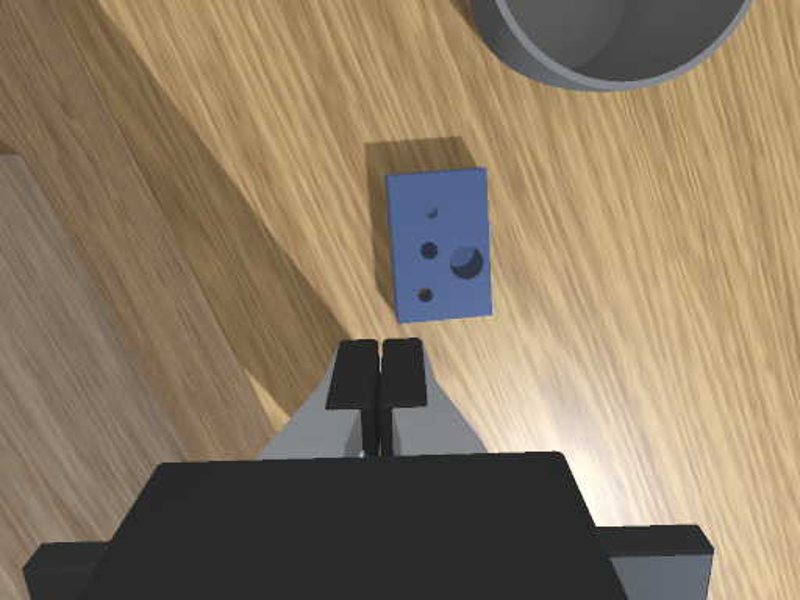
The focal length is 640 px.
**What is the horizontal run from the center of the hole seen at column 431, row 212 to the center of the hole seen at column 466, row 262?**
~44 mm

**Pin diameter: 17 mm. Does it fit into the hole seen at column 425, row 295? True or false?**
false

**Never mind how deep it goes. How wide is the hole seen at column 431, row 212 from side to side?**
~8 mm

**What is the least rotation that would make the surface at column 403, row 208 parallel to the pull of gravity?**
~90 deg

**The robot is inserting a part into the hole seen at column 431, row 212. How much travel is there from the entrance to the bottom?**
~4 mm

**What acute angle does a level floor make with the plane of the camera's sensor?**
~14 deg

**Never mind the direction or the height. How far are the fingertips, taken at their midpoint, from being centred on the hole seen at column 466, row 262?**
~86 mm

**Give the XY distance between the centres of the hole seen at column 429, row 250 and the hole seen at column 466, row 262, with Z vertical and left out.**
~29 mm

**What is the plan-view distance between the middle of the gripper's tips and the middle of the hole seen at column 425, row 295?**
~71 mm

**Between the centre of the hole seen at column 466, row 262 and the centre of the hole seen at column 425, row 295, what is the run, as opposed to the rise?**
~37 mm

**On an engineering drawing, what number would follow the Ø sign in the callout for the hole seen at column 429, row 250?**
~13 mm

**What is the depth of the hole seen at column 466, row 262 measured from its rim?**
~10 mm

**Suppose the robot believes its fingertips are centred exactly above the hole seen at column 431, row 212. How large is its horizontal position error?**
~58 mm

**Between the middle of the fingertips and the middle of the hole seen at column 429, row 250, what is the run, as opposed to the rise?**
~57 mm

